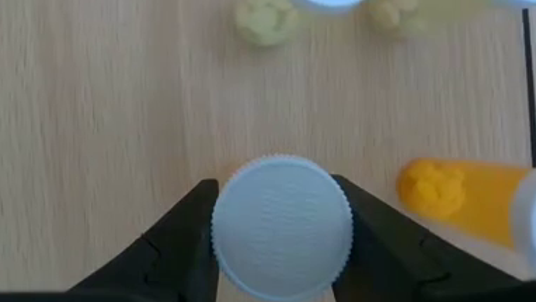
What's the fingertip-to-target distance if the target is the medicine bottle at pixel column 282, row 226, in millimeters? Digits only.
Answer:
24
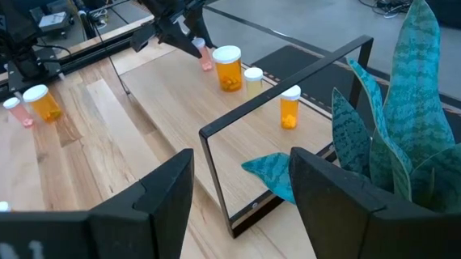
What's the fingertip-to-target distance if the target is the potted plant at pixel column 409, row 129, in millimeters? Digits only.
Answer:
167
